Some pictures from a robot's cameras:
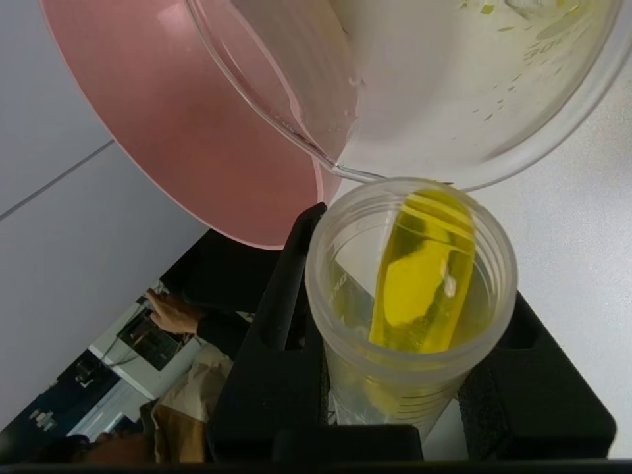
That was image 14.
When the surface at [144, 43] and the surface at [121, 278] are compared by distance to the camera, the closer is the surface at [144, 43].
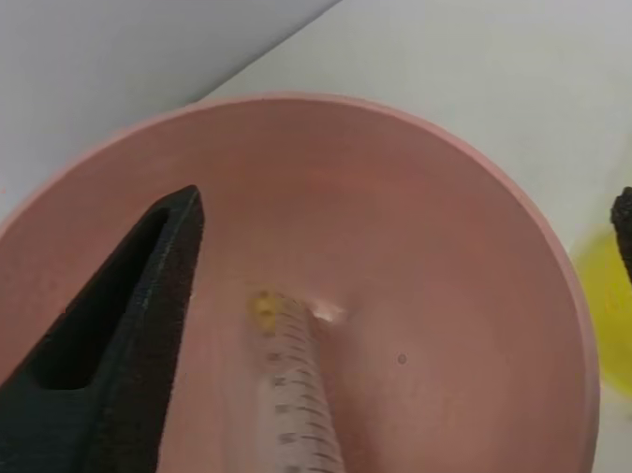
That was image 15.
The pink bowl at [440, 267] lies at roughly 7.1 inches from the camera.
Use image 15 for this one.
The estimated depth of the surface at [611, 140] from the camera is 10.2 inches.
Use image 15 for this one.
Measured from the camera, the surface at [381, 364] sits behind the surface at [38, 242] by 1.3 inches.
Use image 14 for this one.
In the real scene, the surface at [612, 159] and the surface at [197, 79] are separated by 8.3 inches, point to point.
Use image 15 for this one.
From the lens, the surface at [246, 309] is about 8.3 inches away.
